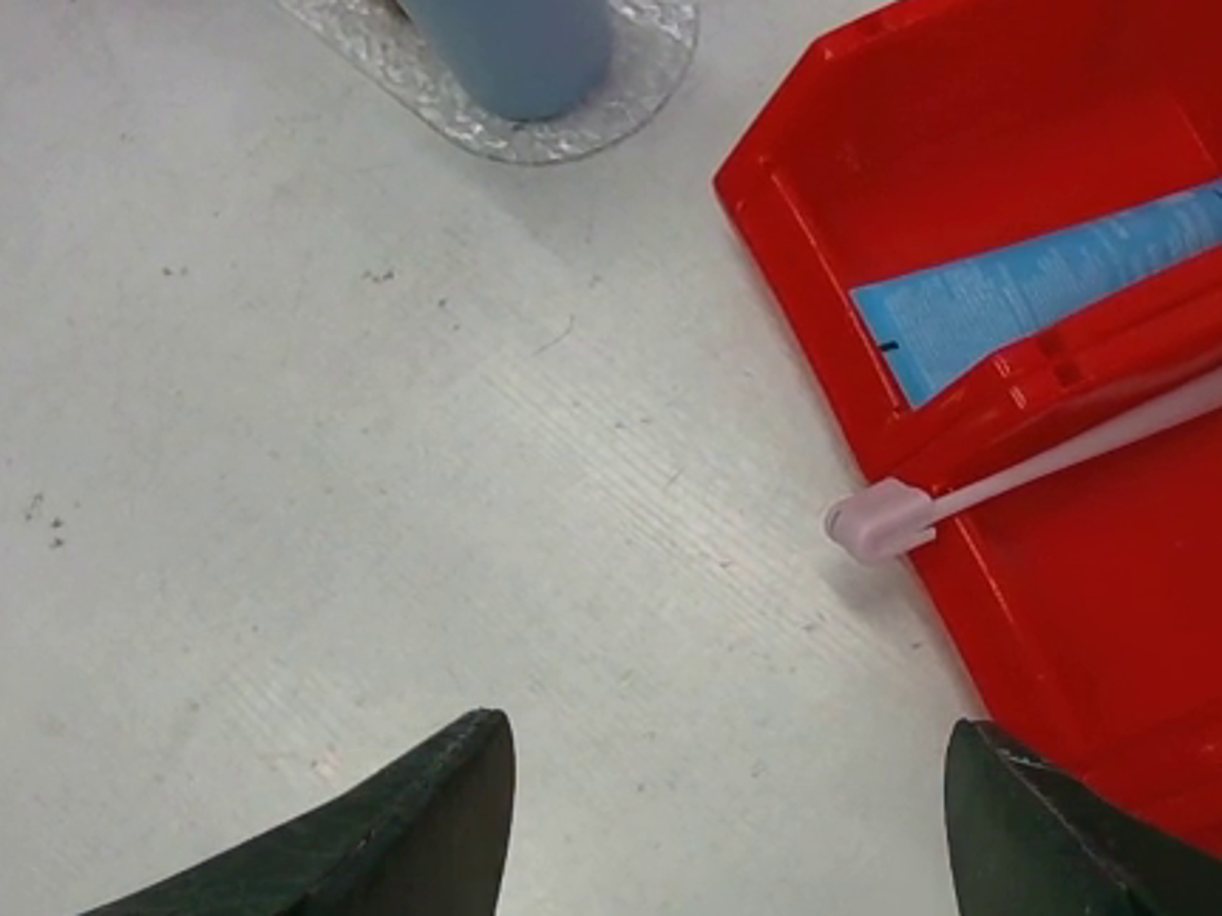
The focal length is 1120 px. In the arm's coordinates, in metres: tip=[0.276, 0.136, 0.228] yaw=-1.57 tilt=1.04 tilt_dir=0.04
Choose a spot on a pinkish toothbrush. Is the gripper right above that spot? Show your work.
Pinkish toothbrush: at (1078, 446)
Going straight down, the gripper lands at: (770, 778)
Gap right in the image ≈ 0.097 m
Gap up in the image ≈ 0.101 m
Image right, in the arm's axes = (cos(yaw), sin(yaw)) = (cos(-1.57), sin(-1.57)) = (0.001, -1.000)
Image up, in the arm's axes = (-sin(yaw), cos(yaw)) = (1.000, 0.001)
Move = gap right × image right + gap up × image up = 0.097 × (0.001, -1.000) + 0.101 × (1.000, 0.001) = (0.101, -0.097) m
Goal = tip + move = (0.276, 0.136) + (0.101, -0.097) = (0.377, 0.039) m
Length of the move = √(0.101² + (-0.097)²) = 0.140 m
Lined up (within 0.02 m)? 0.140 ≥ 0.02, so no
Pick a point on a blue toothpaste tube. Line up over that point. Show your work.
Blue toothpaste tube: at (1064, 265)
Going straight down, the gripper lands at: (770, 778)
Gap right in the image ≈ 0.094 m
Gap up in the image ≈ 0.160 m
Image right, in the arm's axes = (cos(yaw), sin(yaw)) = (cos(-1.57), sin(-1.57)) = (0.001, -1.000)
Image up, in the arm's axes = (-sin(yaw), cos(yaw)) = (1.000, 0.001)
Move = gap right × image right + gap up × image up = 0.094 × (0.001, -1.000) + 0.160 × (1.000, 0.001) = (0.160, -0.094) m
Goal = tip + move = (0.276, 0.136) + (0.160, -0.094) = (0.436, 0.042) m
Length of the move = √(0.160² + (-0.094)²) = 0.186 m
Lined up before moving (within 0.02 m)? 0.186 ≥ 0.02, so no
